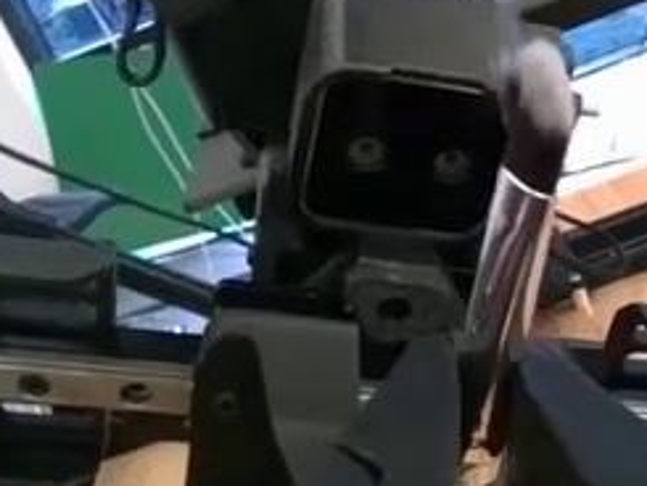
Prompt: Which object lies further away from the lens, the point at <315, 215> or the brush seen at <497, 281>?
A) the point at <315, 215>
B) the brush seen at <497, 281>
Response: A

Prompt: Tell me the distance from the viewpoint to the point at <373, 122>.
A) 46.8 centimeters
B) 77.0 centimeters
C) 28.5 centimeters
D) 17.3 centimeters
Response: D

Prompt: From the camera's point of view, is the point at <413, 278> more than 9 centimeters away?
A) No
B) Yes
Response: B

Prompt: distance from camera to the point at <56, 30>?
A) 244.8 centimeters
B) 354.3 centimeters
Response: B

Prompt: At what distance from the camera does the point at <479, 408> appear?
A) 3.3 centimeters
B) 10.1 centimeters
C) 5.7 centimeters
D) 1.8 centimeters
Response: B

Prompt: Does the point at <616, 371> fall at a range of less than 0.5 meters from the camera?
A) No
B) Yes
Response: B

